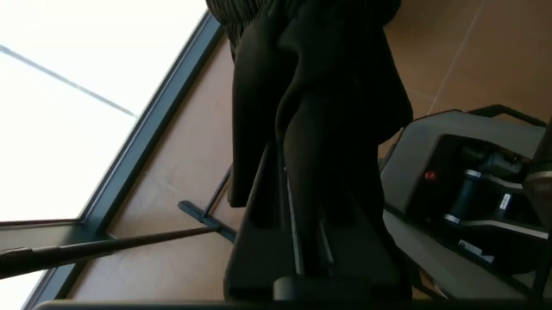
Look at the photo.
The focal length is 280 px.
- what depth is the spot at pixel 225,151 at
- I'd say 1193 millimetres.
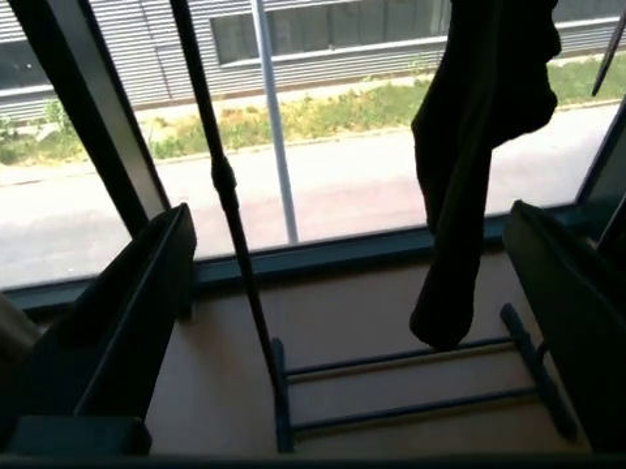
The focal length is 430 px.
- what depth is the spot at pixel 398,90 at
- I'd say 1252 millimetres.
